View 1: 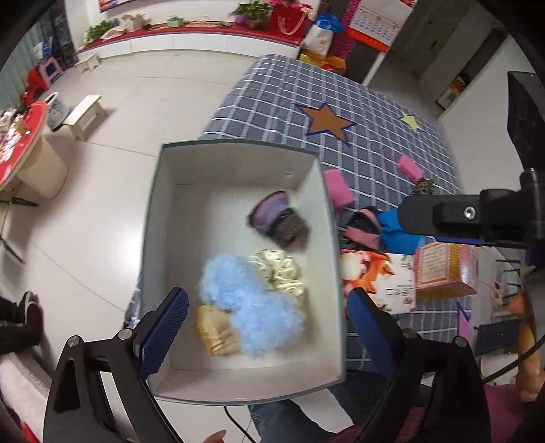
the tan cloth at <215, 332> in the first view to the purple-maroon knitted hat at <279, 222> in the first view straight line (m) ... 0.16
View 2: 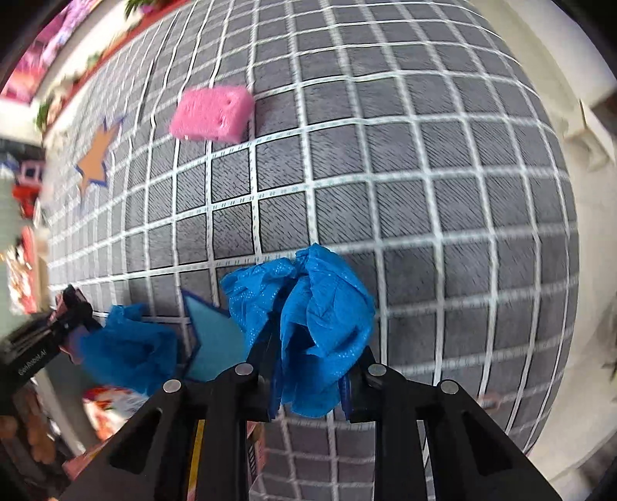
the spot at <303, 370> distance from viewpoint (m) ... 0.09
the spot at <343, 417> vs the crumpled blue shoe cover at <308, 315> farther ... spot at <343, 417>
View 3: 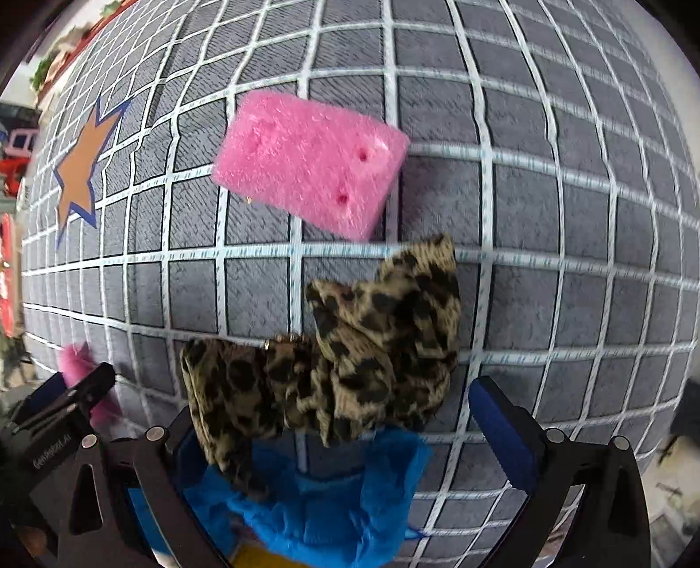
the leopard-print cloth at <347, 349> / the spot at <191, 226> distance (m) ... 0.10
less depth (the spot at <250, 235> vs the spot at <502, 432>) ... spot at <502, 432>
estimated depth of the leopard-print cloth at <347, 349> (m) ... 0.07
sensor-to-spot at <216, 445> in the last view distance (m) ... 0.07
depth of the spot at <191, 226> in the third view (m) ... 0.12
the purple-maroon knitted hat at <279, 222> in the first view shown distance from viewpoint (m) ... 0.27
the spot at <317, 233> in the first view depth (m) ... 0.26
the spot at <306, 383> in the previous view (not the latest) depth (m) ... 0.09
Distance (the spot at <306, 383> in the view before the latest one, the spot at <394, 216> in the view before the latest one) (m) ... 0.11
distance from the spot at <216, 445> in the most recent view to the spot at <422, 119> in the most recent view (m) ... 0.14
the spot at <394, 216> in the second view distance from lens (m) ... 0.14
